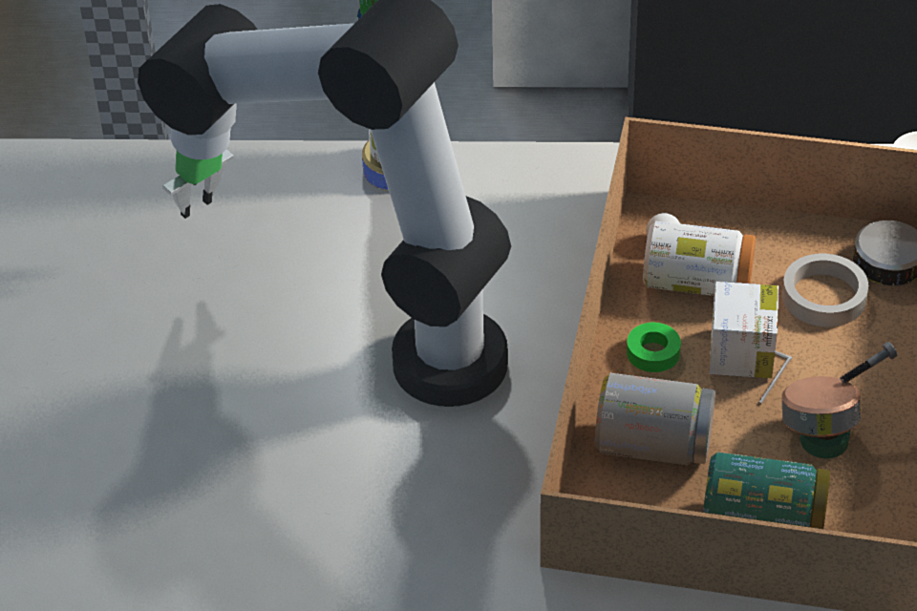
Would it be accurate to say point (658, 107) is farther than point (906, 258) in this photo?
Yes

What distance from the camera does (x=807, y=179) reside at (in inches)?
104.46

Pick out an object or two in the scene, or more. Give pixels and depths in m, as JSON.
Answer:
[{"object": "jar", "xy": [766, 490], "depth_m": 2.281}]

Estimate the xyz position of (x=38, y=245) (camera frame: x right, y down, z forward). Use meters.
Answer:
(-0.514, -0.073, 2.686)

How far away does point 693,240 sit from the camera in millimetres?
2550

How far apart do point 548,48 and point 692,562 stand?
2.111 m

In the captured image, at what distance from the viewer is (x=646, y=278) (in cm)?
256.7

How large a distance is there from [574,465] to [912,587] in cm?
39.9

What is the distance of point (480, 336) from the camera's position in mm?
2476

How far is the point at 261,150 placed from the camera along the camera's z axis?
2802 mm

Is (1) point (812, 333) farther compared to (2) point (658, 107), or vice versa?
(2) point (658, 107)

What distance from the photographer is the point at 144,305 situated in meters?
2.609

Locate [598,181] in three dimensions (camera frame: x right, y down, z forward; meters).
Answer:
(0.175, -0.155, 2.746)

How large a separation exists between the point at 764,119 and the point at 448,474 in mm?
1775

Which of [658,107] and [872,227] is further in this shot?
[658,107]

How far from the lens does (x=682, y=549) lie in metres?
2.253

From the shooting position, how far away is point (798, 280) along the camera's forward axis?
2605 millimetres

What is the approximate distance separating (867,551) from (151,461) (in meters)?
0.791
